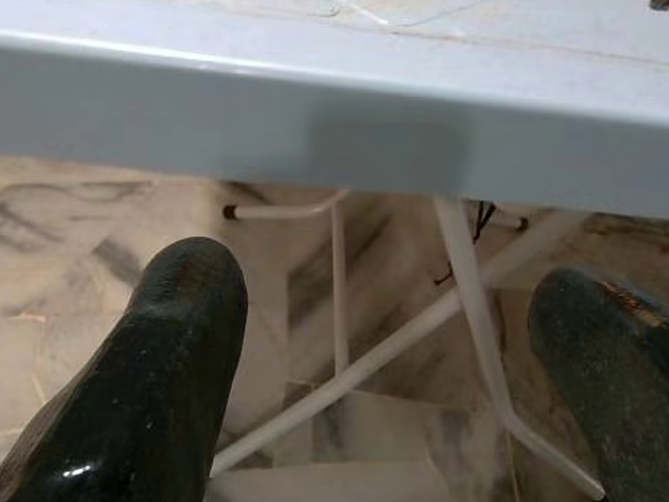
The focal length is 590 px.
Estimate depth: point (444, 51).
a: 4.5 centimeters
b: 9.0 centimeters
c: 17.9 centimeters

c: 17.9 centimeters

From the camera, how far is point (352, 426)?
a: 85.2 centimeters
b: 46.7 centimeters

a: 85.2 centimeters

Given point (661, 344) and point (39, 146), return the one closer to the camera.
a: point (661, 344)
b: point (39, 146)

a: point (661, 344)

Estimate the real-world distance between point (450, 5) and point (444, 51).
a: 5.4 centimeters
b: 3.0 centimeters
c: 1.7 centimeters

b: 3.0 centimeters

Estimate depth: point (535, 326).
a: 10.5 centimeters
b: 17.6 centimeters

a: 10.5 centimeters

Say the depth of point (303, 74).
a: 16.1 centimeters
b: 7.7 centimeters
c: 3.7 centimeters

a: 16.1 centimeters

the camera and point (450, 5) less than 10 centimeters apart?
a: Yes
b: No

b: No

